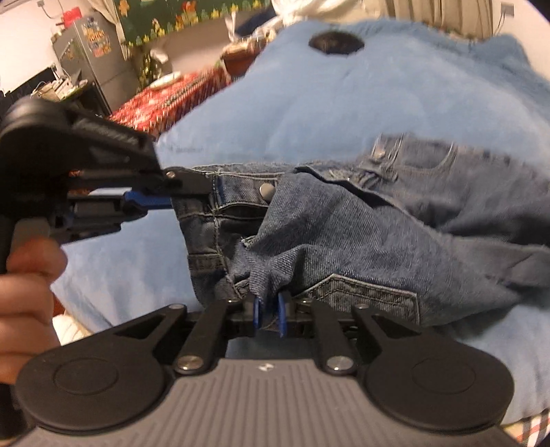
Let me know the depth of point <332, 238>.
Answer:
I'd estimate 15.1 cm.
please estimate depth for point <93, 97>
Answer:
Roughly 226.4 cm from the viewpoint.
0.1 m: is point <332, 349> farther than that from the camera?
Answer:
no
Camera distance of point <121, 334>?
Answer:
Roughly 6.8 cm.
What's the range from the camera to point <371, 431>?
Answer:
I'd estimate 3.4 cm.
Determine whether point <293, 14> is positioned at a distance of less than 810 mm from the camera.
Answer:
no
